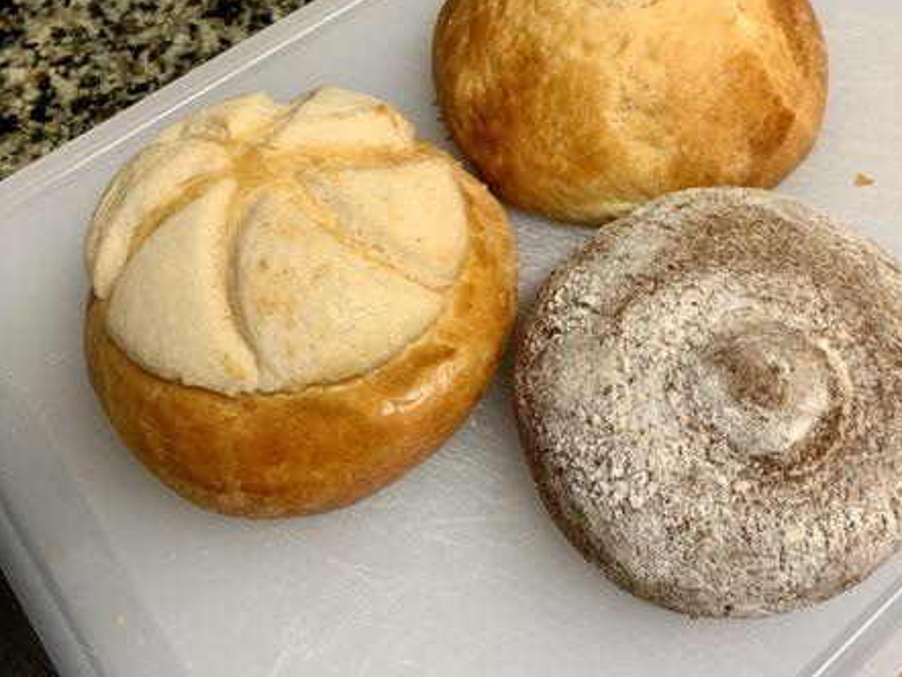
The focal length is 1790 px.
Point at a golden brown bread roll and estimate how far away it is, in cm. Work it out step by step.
Pixel: (294, 300)
Opposite edges: (111, 419), (482, 186)
Size in pixels = sqrt((482 - 111)**2 + (419 - 186)**2) = 438 px
Real size ~ 11.2 cm
Depth = focal length * real size / size in pixels = 1790 * 11.2 / 438 = 45.8 cm
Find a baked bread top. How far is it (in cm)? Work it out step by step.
Pixel: (629, 62)
Opposite edges: (433, 66), (825, 54)
Size in pixels = sqrt((825 - 433)**2 + (66 - 54)**2) = 392 px
Real size ~ 11.1 cm
Depth = focal length * real size / size in pixels = 1790 * 11.1 / 392 = 50.7 cm
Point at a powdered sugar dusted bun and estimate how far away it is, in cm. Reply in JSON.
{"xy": [735, 402], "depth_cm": 44.3}
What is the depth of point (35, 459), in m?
0.507
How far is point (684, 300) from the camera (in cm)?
46.1
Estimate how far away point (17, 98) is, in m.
0.604
